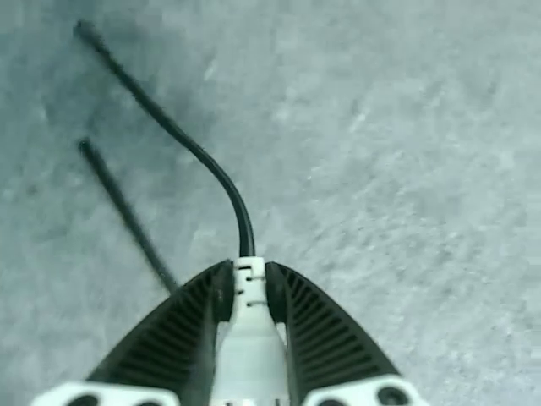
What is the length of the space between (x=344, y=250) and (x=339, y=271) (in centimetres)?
1.1

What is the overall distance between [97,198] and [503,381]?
0.754ft

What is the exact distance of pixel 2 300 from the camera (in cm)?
17.0

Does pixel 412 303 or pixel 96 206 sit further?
pixel 412 303

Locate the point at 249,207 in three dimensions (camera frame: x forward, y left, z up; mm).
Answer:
(182, 15, -2)

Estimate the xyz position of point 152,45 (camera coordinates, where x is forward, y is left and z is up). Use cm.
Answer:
(17.0, 5.7, 7.0)

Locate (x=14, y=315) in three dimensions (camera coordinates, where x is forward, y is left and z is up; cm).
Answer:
(17.2, 12.0, -5.0)

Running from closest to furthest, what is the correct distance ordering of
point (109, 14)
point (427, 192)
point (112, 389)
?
point (112, 389) < point (109, 14) < point (427, 192)

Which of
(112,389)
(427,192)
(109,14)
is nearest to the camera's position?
(112,389)

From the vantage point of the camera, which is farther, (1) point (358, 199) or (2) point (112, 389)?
(1) point (358, 199)

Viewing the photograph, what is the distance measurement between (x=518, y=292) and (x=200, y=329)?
0.184 metres

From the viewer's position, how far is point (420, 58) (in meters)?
0.188

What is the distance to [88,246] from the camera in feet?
0.570

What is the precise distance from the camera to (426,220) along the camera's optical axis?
0.638 ft

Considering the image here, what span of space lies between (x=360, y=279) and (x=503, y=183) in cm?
9.1

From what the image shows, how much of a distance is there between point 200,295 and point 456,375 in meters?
0.164

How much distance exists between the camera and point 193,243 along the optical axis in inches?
7.08

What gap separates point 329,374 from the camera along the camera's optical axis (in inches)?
3.27

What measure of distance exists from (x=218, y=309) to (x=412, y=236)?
121 millimetres

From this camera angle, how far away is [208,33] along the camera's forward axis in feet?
0.566

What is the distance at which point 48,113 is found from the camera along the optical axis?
0.547 ft

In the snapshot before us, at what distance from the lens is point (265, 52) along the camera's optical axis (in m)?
0.177
